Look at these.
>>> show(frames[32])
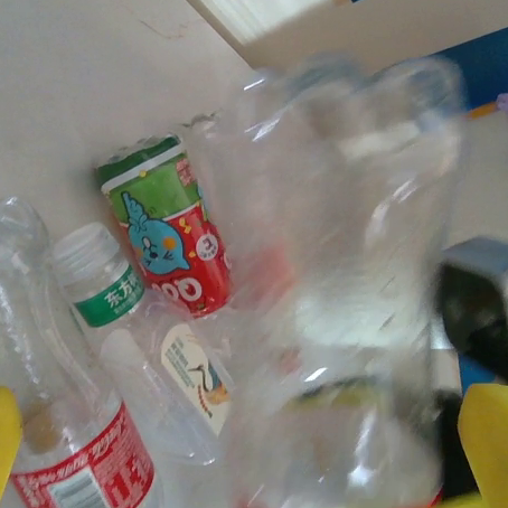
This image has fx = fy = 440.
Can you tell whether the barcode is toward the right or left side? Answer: Left.
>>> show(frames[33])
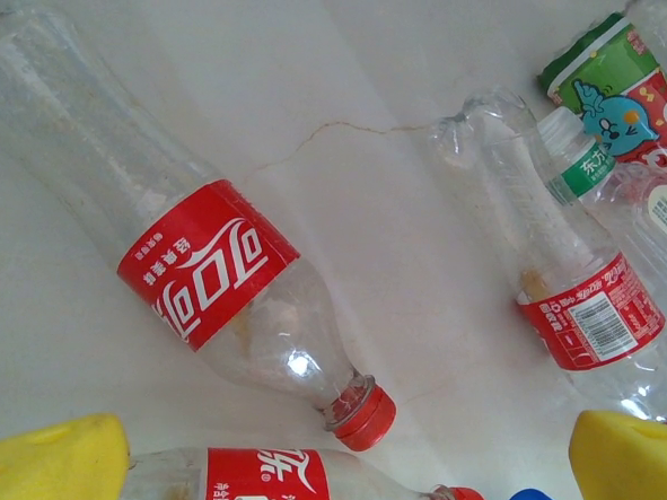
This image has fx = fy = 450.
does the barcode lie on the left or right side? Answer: Right.
